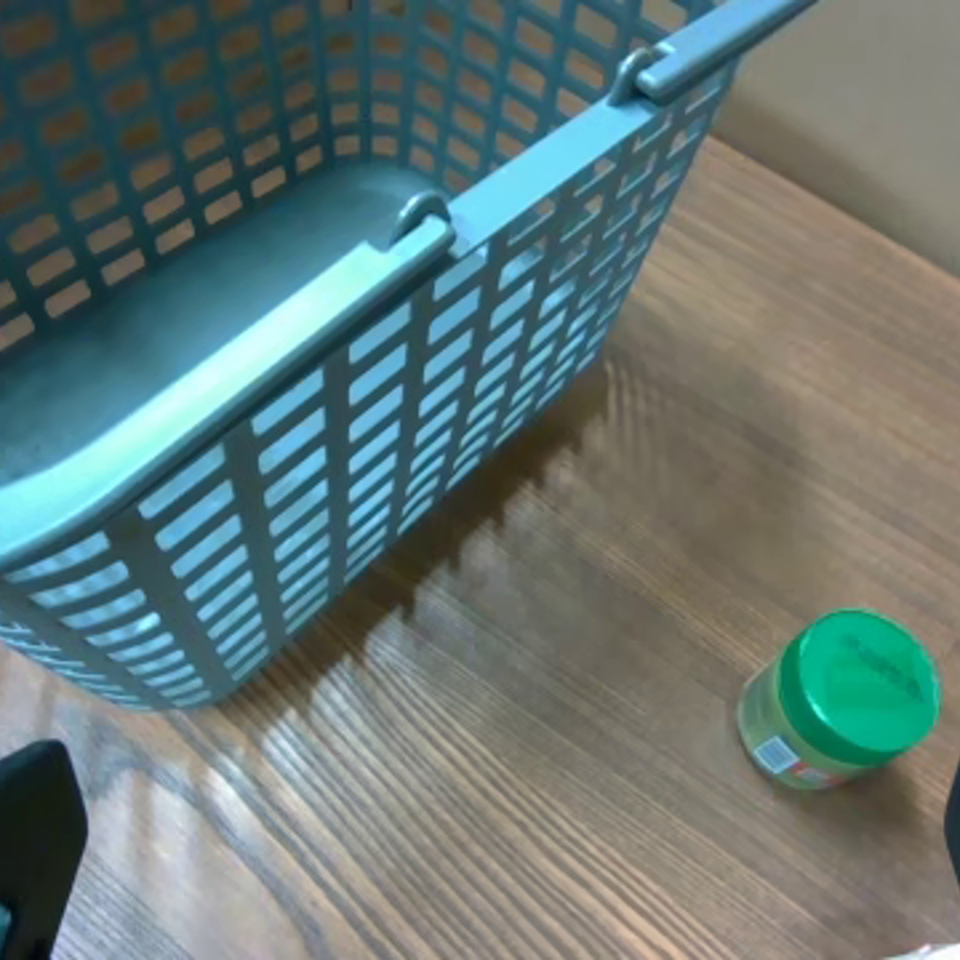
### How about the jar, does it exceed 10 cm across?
No

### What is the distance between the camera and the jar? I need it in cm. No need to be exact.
38 cm.

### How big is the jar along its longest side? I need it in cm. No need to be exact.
I make the jar about 10 cm.

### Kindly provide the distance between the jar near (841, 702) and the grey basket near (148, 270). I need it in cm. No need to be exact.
My estimate is 46 cm.

